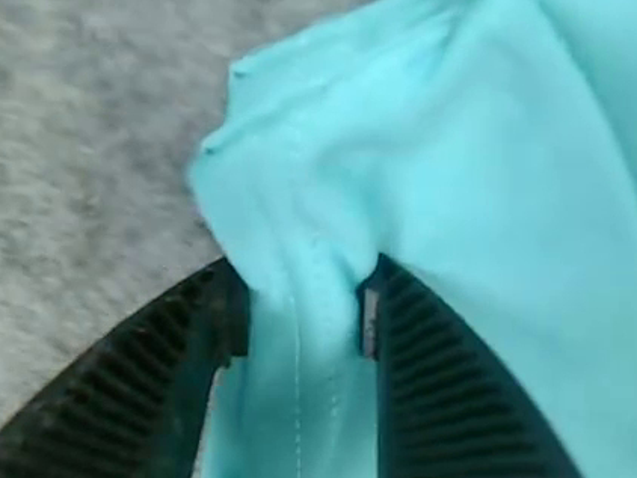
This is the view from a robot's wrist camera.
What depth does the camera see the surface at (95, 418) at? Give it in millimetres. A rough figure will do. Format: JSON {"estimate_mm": 92}
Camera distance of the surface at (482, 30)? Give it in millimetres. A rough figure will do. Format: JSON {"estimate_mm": 95}
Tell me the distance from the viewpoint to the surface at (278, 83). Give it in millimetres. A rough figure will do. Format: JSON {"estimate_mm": 100}
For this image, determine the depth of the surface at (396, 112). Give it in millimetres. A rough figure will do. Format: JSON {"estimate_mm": 103}
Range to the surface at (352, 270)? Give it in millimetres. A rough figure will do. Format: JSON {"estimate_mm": 118}
